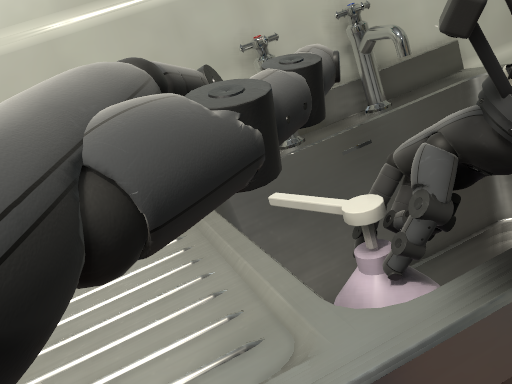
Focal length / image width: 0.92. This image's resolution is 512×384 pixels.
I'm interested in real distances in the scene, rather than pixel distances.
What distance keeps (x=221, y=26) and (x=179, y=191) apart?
75.5 centimetres

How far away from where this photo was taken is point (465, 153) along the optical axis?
0.340 metres

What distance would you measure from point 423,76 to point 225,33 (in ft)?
1.306

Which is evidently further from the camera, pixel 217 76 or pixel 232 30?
pixel 232 30

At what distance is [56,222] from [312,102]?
0.292 ft

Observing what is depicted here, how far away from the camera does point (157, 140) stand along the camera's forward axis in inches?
3.61

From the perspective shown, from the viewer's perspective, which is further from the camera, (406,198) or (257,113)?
(406,198)

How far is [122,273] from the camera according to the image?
91 mm

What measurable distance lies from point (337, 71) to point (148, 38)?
66.4cm

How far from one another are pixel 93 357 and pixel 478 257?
68.7cm

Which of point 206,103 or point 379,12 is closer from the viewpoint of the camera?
point 206,103

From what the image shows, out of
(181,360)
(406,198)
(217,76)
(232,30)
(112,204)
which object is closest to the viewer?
(112,204)

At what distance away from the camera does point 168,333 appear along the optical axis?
351 millimetres

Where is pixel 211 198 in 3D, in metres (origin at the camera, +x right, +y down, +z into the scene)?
(-0.010, 0.001, 0.102)

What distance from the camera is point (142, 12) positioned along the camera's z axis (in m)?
0.750

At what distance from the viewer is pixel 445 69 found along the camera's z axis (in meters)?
0.932

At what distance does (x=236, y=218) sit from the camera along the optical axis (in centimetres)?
74.5

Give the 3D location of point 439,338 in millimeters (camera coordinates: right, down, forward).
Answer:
(94, 75, 241)

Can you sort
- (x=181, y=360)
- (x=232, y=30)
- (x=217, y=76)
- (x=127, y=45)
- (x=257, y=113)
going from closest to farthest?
(x=257, y=113) < (x=217, y=76) < (x=181, y=360) < (x=127, y=45) < (x=232, y=30)

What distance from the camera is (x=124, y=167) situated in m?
0.086

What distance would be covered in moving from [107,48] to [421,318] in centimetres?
65.2

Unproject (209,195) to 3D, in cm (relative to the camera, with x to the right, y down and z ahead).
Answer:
(-1.0, 0.1, 10.0)

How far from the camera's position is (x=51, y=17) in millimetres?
710
